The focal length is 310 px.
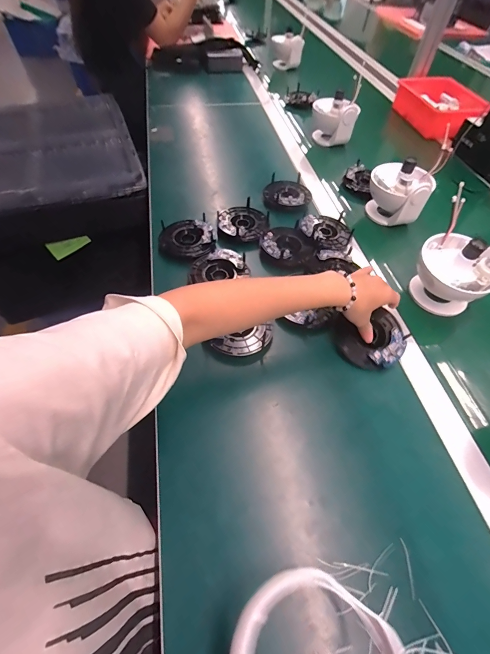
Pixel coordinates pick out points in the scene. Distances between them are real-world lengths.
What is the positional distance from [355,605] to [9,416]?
282 millimetres

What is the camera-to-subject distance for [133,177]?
31.16 inches

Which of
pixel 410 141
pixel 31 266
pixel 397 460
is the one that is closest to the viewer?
pixel 397 460

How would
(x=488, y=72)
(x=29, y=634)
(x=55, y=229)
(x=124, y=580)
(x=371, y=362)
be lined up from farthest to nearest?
(x=488, y=72) → (x=55, y=229) → (x=371, y=362) → (x=124, y=580) → (x=29, y=634)

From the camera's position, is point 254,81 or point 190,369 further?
point 254,81

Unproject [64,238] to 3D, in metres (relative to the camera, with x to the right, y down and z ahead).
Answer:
(-0.487, -0.238, 0.839)

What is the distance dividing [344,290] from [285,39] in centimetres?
131.6

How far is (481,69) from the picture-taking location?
1497 millimetres

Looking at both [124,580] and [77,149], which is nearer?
[124,580]

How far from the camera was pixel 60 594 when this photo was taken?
0.190m

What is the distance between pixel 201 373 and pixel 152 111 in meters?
0.906

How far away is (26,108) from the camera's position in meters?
1.035

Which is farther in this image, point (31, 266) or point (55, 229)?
point (31, 266)

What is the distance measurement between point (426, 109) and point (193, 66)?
82.4 centimetres

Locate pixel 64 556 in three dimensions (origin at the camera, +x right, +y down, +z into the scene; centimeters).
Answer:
(-11.9, 15.1, 20.5)

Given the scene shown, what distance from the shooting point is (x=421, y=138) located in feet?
3.221

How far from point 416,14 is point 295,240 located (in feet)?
7.376

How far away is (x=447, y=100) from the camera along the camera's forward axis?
0.954 m

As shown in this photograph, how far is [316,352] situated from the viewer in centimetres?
45.6

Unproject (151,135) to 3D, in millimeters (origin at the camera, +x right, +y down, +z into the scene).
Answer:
(-254, -523, 846)

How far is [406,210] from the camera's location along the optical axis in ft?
1.967

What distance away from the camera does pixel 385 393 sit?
0.429 metres

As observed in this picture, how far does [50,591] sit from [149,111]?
1.108m
